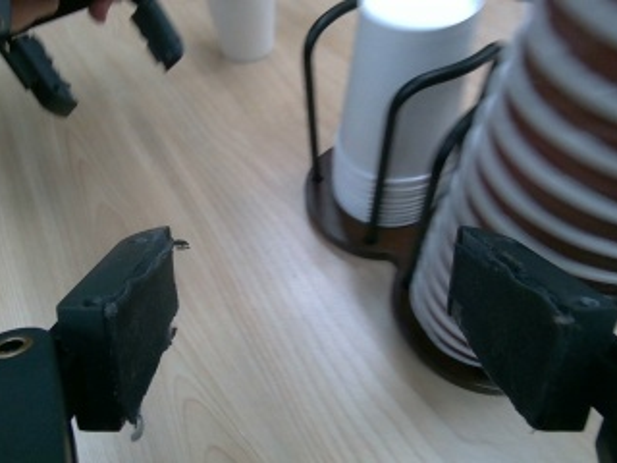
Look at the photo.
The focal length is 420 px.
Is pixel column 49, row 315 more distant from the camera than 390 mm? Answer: no
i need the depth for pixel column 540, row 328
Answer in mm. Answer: Roughly 73 mm from the viewpoint.
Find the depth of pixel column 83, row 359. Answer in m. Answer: Pixel column 83, row 359 sits about 0.065 m away.
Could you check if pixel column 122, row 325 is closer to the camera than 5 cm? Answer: no
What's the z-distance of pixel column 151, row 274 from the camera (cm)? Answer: Roughly 7.8 cm.
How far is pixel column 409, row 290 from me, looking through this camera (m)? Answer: 0.256 m, roughly.
